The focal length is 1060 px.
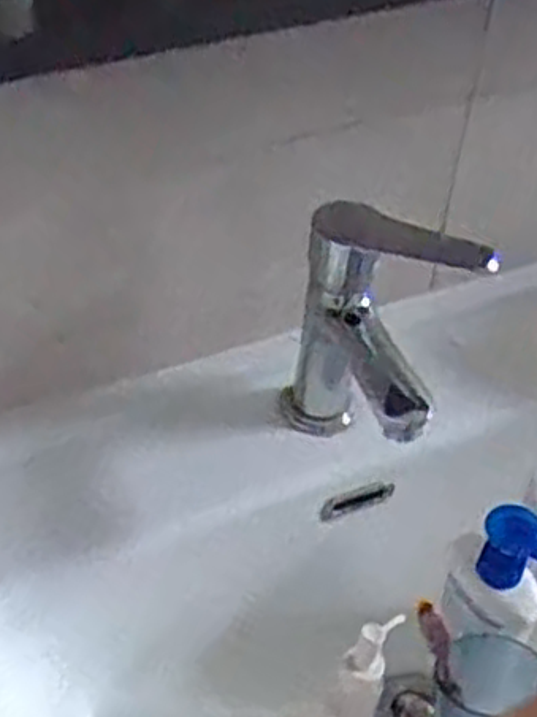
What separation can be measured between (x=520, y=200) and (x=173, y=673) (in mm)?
467

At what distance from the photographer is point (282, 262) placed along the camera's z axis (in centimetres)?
78.3

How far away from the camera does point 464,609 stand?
718mm

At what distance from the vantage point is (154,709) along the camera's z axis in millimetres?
710

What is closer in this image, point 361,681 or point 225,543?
point 361,681

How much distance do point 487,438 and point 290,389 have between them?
145 mm

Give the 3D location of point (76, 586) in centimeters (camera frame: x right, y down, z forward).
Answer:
(-13.0, 15.4, 70.4)

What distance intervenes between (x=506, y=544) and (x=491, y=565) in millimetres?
18

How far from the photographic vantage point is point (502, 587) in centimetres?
69.3

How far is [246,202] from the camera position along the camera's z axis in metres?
0.72

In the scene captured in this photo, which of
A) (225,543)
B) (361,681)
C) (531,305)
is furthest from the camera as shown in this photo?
(531,305)

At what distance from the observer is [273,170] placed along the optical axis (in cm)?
70.6

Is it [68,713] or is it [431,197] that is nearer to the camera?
[68,713]

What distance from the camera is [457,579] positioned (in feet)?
2.35

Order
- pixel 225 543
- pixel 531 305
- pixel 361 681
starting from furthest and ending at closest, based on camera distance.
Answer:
pixel 531 305
pixel 225 543
pixel 361 681

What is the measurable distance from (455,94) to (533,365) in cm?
21.0

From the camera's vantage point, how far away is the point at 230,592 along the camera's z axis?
74.2cm

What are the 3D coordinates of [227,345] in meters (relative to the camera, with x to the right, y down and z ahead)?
(-0.031, -0.009, 0.803)

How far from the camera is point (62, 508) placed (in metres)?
0.71

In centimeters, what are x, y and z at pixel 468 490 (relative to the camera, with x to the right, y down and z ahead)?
(14.5, 9.7, 77.5)

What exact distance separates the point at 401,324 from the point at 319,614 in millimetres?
222
